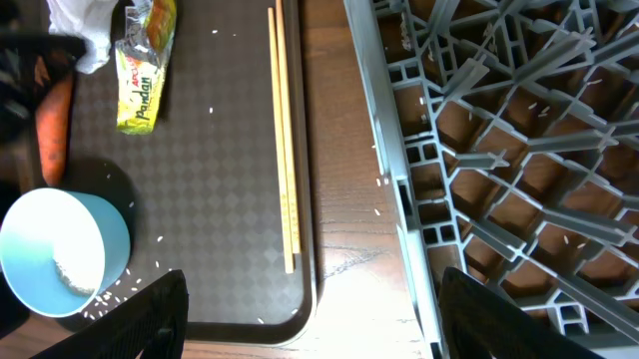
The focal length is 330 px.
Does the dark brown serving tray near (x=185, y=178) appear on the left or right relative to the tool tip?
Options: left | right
left
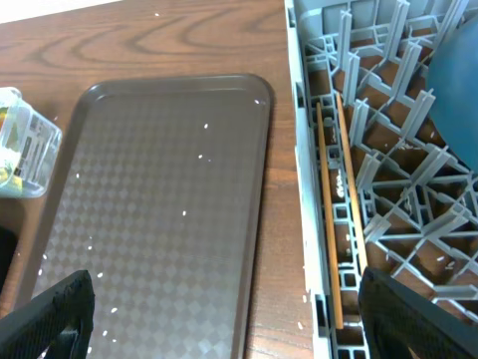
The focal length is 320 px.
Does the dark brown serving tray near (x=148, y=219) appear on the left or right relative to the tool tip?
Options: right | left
left
